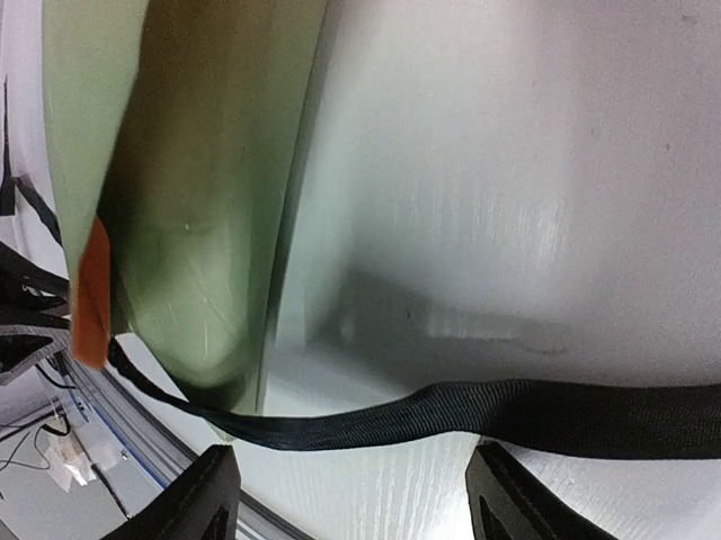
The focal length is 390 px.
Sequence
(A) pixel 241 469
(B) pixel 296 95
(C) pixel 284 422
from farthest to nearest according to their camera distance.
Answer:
(A) pixel 241 469
(C) pixel 284 422
(B) pixel 296 95

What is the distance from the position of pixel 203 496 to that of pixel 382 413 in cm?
5.5

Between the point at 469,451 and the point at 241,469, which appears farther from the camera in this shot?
the point at 241,469

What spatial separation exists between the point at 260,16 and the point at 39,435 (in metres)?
0.900

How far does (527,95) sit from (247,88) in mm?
62

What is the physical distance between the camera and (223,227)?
101mm

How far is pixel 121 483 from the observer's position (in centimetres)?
47.7

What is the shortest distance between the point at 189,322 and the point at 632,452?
0.133 m

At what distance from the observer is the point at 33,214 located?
339 mm

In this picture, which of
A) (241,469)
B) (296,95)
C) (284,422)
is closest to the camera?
(296,95)

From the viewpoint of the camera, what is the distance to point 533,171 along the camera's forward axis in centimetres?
6.8

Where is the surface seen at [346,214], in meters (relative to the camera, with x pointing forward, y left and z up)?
(0.096, 0.001, 0.014)

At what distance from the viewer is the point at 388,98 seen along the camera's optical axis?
8.0 cm

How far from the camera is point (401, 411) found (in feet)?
0.336

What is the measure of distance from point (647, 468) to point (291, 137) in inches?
4.81

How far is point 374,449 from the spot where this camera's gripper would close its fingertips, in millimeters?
26

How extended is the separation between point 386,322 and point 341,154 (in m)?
0.044

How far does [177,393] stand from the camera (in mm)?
194

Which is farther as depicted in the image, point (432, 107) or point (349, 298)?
point (349, 298)

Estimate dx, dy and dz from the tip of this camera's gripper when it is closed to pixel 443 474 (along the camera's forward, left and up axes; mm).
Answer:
(11, -25, -11)

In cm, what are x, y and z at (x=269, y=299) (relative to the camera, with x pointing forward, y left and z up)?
(12.3, 2.7, -0.9)

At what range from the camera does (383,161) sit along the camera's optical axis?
8.6 cm

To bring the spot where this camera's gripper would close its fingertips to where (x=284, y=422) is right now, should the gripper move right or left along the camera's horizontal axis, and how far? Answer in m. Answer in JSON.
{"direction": "left", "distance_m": 0.025}

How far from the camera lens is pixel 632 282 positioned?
0.204 feet

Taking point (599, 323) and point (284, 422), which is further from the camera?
point (284, 422)

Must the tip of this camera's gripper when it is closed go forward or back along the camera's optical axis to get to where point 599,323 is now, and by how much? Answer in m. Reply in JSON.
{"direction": "back", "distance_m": 0.026}

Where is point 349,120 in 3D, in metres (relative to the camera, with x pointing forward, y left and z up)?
(0.087, 0.001, 0.035)
